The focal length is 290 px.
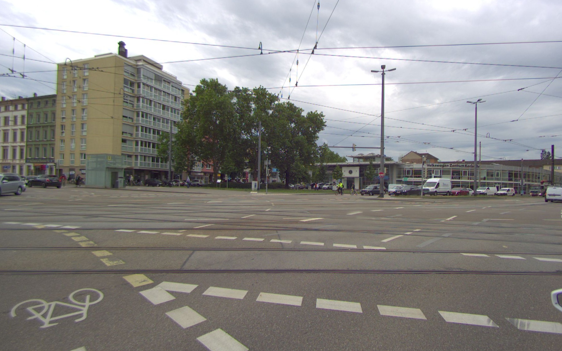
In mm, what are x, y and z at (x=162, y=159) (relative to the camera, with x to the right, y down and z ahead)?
(-25218, -3186, 62105)

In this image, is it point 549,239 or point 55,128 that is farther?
point 55,128

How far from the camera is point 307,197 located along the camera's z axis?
77.5 ft

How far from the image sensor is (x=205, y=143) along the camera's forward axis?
173 feet

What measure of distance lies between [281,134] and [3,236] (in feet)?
163

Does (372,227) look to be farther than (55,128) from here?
No

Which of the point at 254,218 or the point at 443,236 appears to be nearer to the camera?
the point at 443,236

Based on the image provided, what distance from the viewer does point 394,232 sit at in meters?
7.85

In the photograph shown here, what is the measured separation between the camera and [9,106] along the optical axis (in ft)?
207

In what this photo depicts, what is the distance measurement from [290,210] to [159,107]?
56591mm

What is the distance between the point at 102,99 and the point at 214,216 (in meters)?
54.3

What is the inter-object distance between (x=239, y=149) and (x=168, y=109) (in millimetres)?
17844

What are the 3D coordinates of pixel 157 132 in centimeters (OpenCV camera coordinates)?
(-2340, -770, 5519)

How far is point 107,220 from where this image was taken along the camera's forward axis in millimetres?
8710

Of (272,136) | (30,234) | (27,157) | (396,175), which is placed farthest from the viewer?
(396,175)

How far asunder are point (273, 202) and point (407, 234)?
11.2m

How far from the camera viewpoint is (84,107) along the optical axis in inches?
2178

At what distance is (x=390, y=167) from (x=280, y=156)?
33556mm

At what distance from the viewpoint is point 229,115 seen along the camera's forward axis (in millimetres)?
51628

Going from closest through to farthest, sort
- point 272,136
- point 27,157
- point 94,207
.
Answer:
point 94,207
point 272,136
point 27,157

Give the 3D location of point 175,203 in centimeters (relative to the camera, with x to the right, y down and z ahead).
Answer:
(-562, 141, 1546)

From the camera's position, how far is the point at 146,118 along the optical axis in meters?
57.9

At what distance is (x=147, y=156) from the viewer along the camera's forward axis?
192 feet
